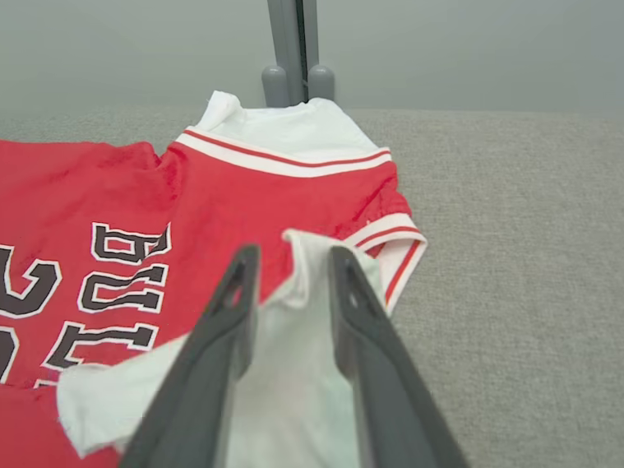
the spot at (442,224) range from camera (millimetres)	238
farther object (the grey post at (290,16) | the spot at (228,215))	grey post at (290,16)
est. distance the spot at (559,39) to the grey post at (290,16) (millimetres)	335
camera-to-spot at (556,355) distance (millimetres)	189
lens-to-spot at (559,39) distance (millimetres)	490
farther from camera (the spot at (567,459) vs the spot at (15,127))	spot at (15,127)
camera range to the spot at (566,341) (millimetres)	192
